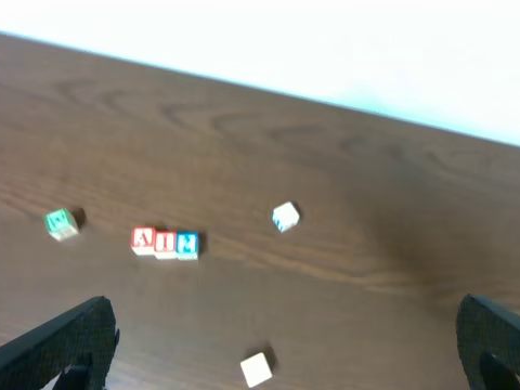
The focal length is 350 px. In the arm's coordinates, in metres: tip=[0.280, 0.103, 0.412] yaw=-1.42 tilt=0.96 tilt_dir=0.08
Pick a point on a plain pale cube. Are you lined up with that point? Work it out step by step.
Plain pale cube: at (256, 366)
Spot straight below the gripper: (250, 382)
Error right in the picture ~ 0.006 m
Error up in the picture ~ 0.016 m
Picture right, in the arm's axes = (cos(yaw), sin(yaw)) = (cos(-1.42), sin(-1.42)) = (0.150, -0.989)
Picture up, in the arm's axes = (-sin(yaw), cos(yaw)) = (0.989, 0.150)
Move = error right * picture right + error up * picture up = 0.006 * (0.150, -0.989) + 0.016 * (0.989, 0.150) = (0.017, -0.004) m
New position = tip + move = (0.280, 0.103) + (0.017, -0.004) = (0.297, 0.099) m
Distance to move = sqrt(0.017**2 + (-0.004)**2) = 0.017 m
Lined up (within 0.02 m)? 0.017 < 0.02, so yes
